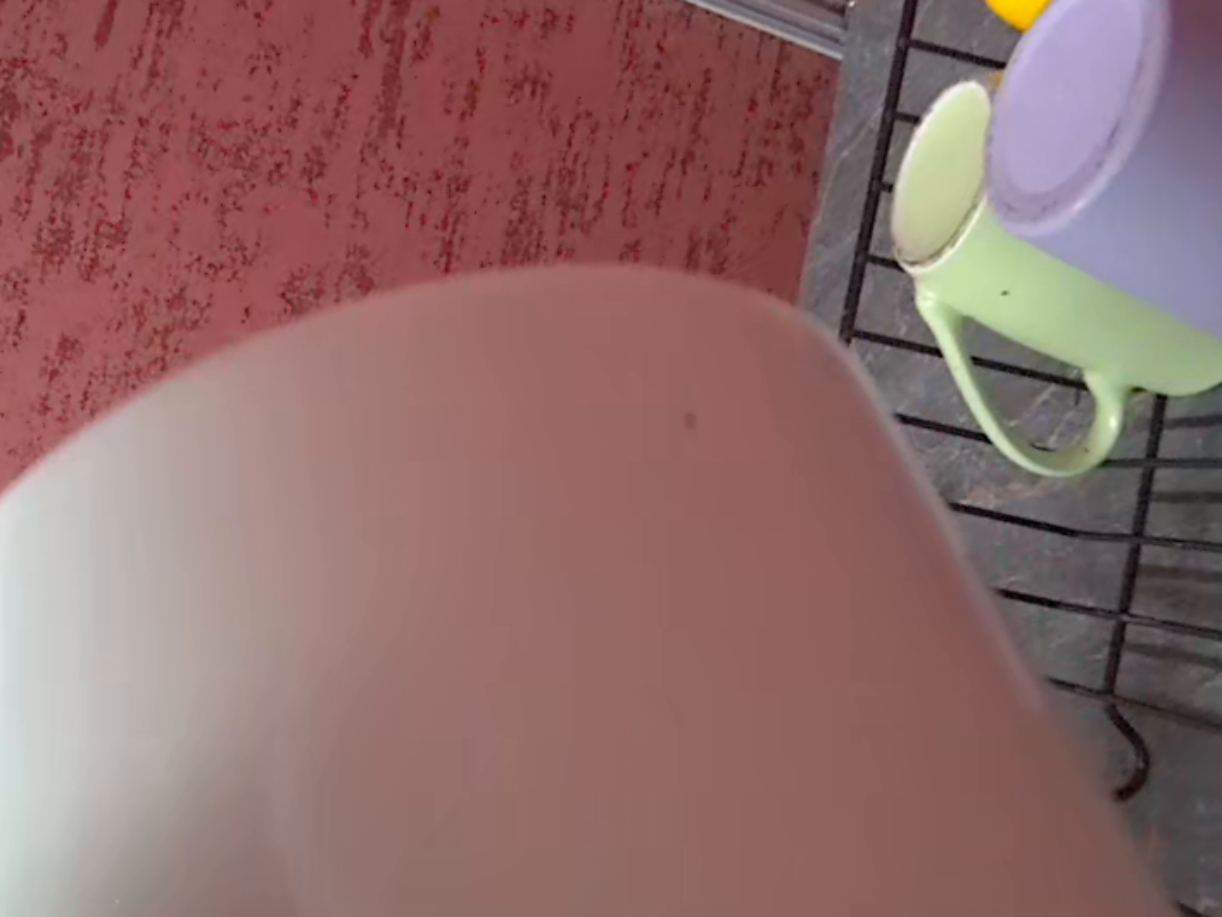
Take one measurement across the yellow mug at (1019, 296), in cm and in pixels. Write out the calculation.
True size ~ 10.6 cm
Edges: (899, 171), (1126, 408)
Size in the image = sqrt((1126 - 899)**2 + (408 - 171)**2) = 328 px
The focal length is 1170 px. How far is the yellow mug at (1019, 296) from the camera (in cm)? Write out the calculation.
Distance = focal length * true size / size in the image = 1170 * 10.6 / 328 = 37.8 cm
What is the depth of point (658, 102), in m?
0.787
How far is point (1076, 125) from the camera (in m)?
0.252
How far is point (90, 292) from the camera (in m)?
0.682
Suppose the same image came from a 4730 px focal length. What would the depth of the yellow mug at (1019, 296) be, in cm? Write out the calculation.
Distance = focal length * true size / size in the image = 4730 * 10.6 / 328 = 152.9 cm
